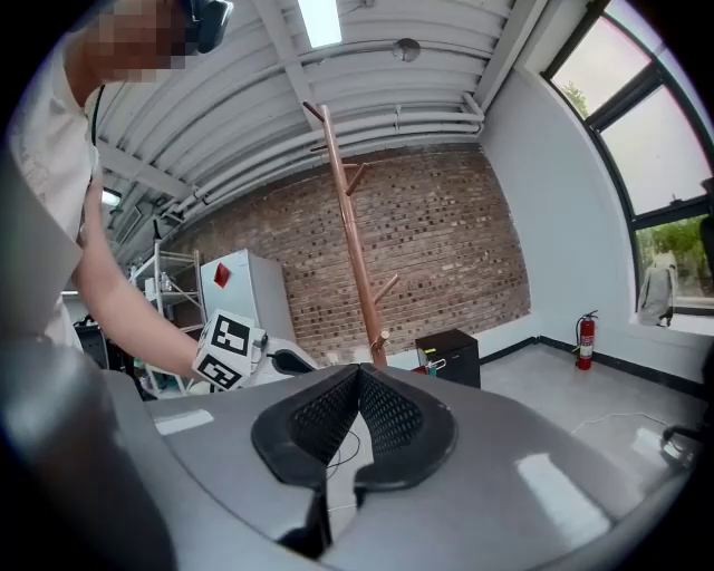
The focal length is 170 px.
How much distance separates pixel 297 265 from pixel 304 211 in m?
0.58

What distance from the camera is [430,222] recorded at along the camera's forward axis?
5.003 ft

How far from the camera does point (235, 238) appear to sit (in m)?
1.72

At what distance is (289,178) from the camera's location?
1.68 metres

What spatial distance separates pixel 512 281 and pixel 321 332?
81.60 inches

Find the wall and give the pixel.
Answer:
(524, 212)

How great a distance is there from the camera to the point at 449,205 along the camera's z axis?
4.944ft

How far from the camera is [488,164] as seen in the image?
4.781ft

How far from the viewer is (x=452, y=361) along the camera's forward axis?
1064mm

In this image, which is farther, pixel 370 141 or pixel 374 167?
pixel 374 167

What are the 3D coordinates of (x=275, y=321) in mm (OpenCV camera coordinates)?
(-687, 344, 1272)

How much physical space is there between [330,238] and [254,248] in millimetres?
892

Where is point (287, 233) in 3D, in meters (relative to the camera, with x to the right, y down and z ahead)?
(-0.754, -0.485, 1.659)

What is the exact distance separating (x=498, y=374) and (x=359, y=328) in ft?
4.54

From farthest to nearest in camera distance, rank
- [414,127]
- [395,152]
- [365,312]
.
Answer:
[395,152] → [414,127] → [365,312]

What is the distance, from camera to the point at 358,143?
141.5 cm

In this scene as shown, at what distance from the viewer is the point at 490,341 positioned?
141.7 centimetres

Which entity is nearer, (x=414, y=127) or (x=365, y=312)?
(x=365, y=312)
